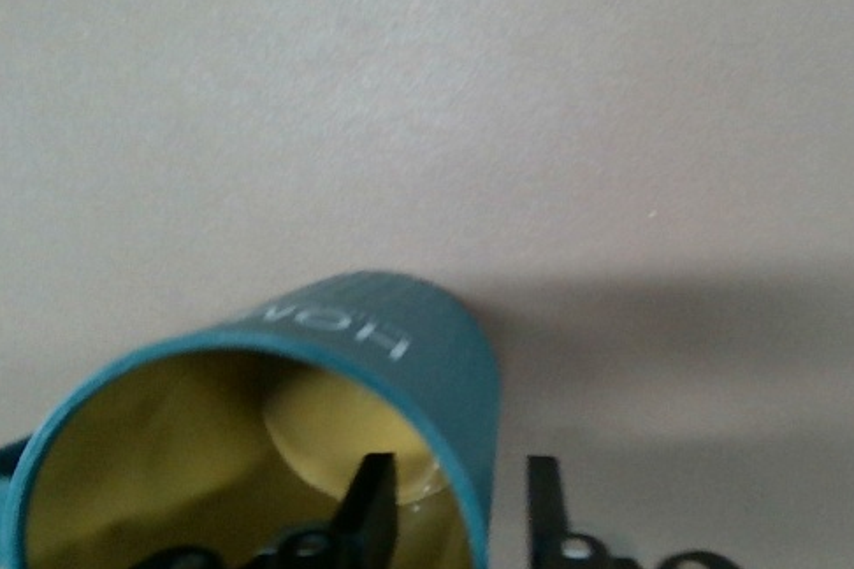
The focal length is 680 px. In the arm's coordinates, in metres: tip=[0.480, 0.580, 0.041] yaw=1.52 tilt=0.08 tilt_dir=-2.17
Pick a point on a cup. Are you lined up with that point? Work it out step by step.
Cup: at (225, 434)
Spot straight below the gripper: (481, 434)
Error right in the picture ≈ -0.068 m
Error up in the picture ≈ 0.007 m
Picture right, in the arm's axes = (cos(yaw), sin(yaw)) = (cos(1.52), sin(1.52)) = (0.051, 0.999)
Picture up, in the arm's axes = (-sin(yaw), cos(yaw)) = (-0.999, 0.051)
Move = error right × picture right + error up × picture up = -0.068 × (0.051, 0.999) + 0.007 × (-0.999, 0.051) = (-0.010, -0.068) m
Target = tip + move = (0.480, 0.580) + (-0.010, -0.068) = (0.470, 0.512) m
Length of the move = √((-0.010)² + (-0.068)²) = 0.069 m
Lined up (within 0.02 m)? 0.069 ≥ 0.02, so no
